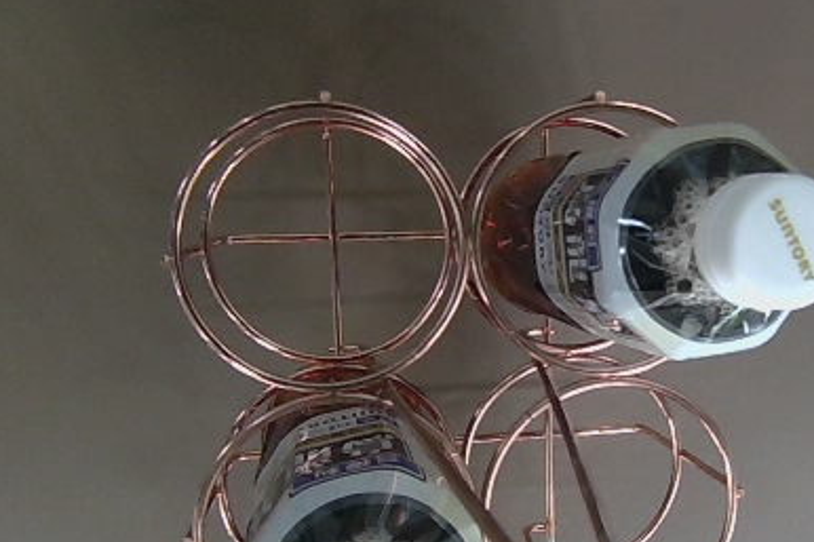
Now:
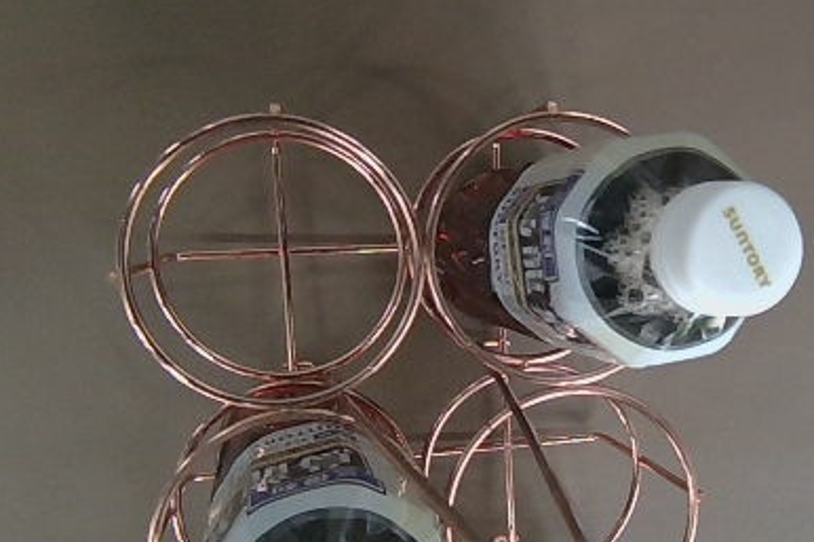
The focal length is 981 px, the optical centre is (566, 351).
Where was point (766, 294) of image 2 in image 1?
moved
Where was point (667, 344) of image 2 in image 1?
moved
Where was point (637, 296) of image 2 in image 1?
moved
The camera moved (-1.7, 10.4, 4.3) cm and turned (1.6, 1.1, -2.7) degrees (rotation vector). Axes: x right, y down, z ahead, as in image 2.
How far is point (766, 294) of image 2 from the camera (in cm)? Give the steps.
Match in image 1: it moved, so can't triangulate
Estimated depth ≈ 22.0 cm
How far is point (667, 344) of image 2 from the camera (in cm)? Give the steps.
Match in image 1: it moved, so can't triangulate
Estimated depth ≈ 25.2 cm
